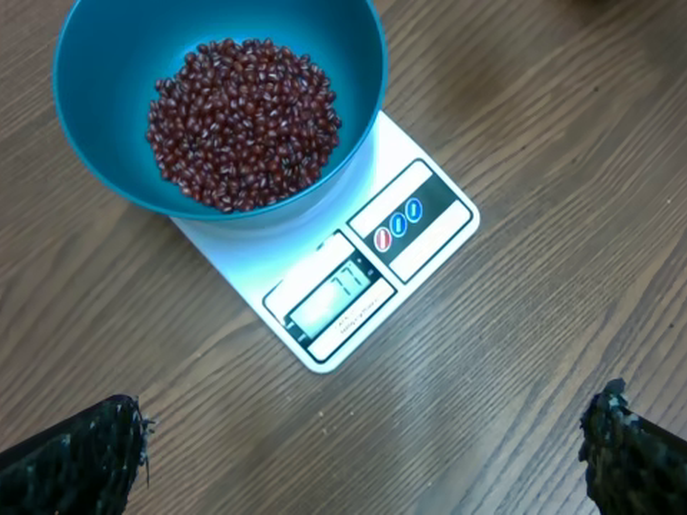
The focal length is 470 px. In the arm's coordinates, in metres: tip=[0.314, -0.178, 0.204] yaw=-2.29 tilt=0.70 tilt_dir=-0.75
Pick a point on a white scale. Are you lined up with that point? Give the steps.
White scale: pixel (325, 263)
Spot straight below the gripper: (359, 389)
Error right in the image ~ -0.023 m
Error up in the image ~ 0.078 m
Image right, in the arm's axes = (cos(yaw), sin(yaw)) = (cos(-2.29), sin(-2.29)) = (-0.659, -0.752)
Image up, in the arm's axes = (-sin(yaw), cos(yaw)) = (0.752, -0.659)
Move = error right * image right + error up * image up = -0.023 * (-0.659, -0.752) + 0.078 * (0.752, -0.659) = (0.074, -0.034) m
Goal = tip + move = (0.314, -0.178) + (0.074, -0.034) = (0.388, -0.212) m
Length of the move = sqrt(0.074**2 + (-0.034)**2) = 0.081 m
Lined up (within 0.02 m)? 0.081 >= 0.02, so no
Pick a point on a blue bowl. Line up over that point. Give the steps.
Blue bowl: pixel (128, 37)
Spot straight below the gripper: (359, 389)
Error right in the image ~ -0.138 m
Error up in the image ~ 0.198 m
Image right, in the arm's axes = (cos(yaw), sin(yaw)) = (cos(-2.29), sin(-2.29)) = (-0.659, -0.752)
Image up, in the arm's axes = (-sin(yaw), cos(yaw)) = (0.752, -0.659)
Move = error right * image right + error up * image up = -0.138 * (-0.659, -0.752) + 0.198 * (0.752, -0.659) = (0.240, -0.027) m
Goal = tip + move = (0.314, -0.178) + (0.240, -0.027) = (0.554, -0.205) m
Length of the move = sqrt(0.240**2 + (-0.027)**2) = 0.242 m
Lined up before the move (within 0.02 m)? 0.242 >= 0.02, so no
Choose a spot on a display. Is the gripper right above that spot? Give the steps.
Display: pixel (347, 283)
Spot straight below the gripper: (359, 389)
Error right in the image ~ -0.009 m
Error up in the image ~ 0.065 m
Image right, in the arm's axes = (cos(yaw), sin(yaw)) = (cos(-2.29), sin(-2.29)) = (-0.659, -0.752)
Image up, in the arm's axes = (-sin(yaw), cos(yaw)) = (0.752, -0.659)
Move = error right * image right + error up * image up = -0.009 * (-0.659, -0.752) + 0.065 * (0.752, -0.659) = (0.055, -0.036) m
Goal = tip + move = (0.314, -0.178) + (0.055, -0.036) = (0.369, -0.214) m
Length of the move = sqrt(0.055**2 + (-0.036)**2) = 0.066 m
Lined up (within 0.02 m)? 0.066 >= 0.02, so no
